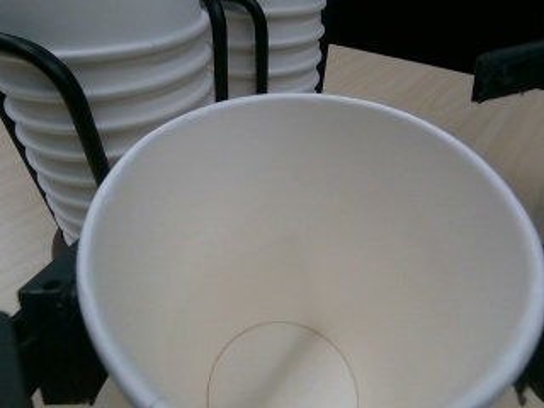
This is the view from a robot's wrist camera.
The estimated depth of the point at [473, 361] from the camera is 6.5 cm.
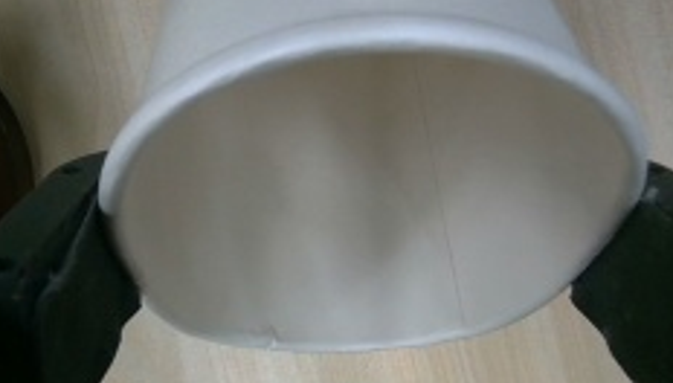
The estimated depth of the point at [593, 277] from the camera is 8.8 cm.
